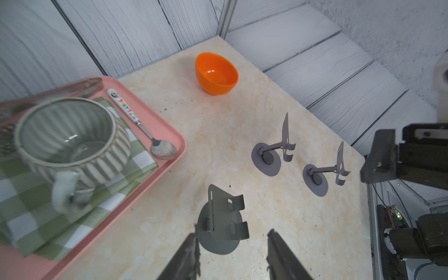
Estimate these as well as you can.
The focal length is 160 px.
What's the spacing between the jaw tips and the spoon in centimeters? No need to be exact.
~22 cm

